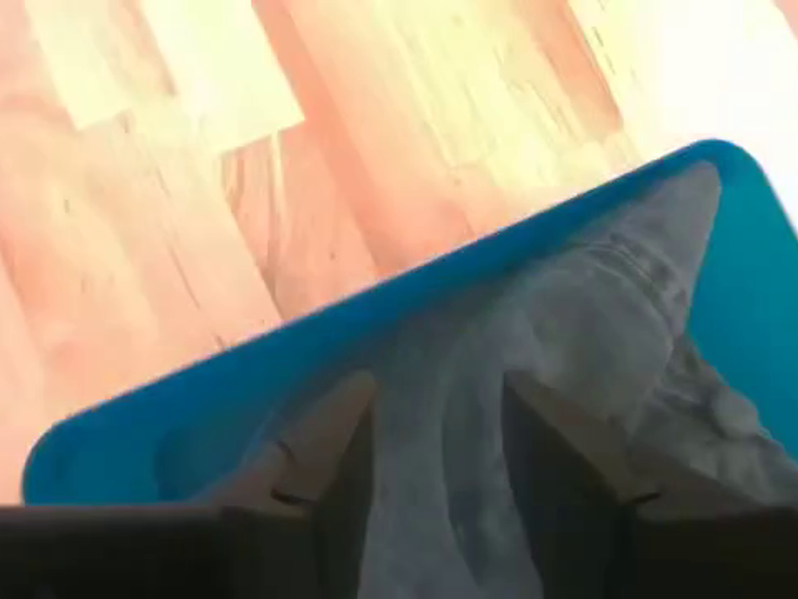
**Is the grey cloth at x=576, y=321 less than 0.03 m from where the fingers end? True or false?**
False

